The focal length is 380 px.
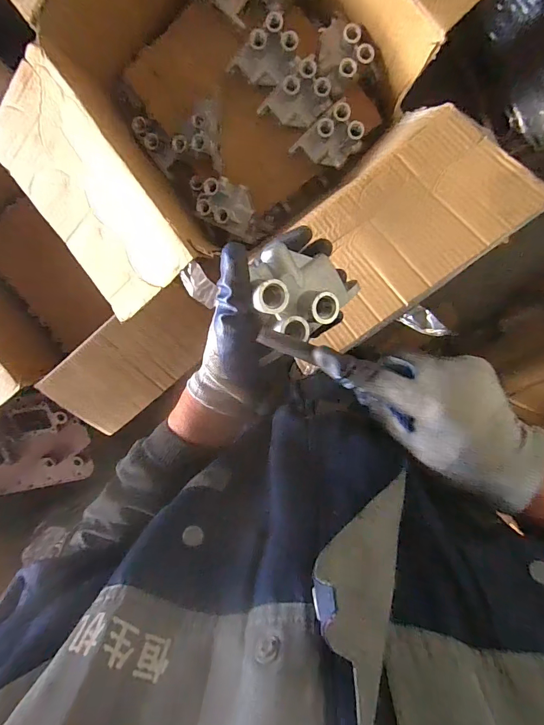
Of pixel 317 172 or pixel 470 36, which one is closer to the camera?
pixel 317 172

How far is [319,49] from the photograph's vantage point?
60.5 cm

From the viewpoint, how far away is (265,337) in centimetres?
30.0

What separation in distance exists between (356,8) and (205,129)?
28.5cm

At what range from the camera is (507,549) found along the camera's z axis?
235 millimetres

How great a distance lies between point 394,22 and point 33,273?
929 millimetres

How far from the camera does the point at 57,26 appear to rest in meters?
0.543

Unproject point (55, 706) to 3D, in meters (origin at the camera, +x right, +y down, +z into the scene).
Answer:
(-0.098, 0.155, 0.173)

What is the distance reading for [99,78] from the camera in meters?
0.642

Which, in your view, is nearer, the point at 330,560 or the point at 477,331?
the point at 330,560

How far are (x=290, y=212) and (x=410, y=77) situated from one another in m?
0.263

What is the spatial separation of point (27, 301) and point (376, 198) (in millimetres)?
930

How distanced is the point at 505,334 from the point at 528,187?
873 mm

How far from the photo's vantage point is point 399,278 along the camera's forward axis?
19.22 inches

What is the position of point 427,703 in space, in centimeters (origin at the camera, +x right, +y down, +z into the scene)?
(6.7, 14.6, 16.0)

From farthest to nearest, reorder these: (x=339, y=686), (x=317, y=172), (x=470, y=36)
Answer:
(x=470, y=36)
(x=317, y=172)
(x=339, y=686)

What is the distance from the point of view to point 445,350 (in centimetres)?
119.5

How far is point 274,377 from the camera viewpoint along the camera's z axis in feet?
1.215

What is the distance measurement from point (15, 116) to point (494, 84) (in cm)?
122.3

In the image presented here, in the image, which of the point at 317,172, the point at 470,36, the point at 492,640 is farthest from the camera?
the point at 470,36

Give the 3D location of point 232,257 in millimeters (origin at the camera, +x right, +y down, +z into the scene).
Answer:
(-29, -79, 282)

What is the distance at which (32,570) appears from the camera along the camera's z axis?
0.302 m

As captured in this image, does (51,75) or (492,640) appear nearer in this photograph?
(492,640)
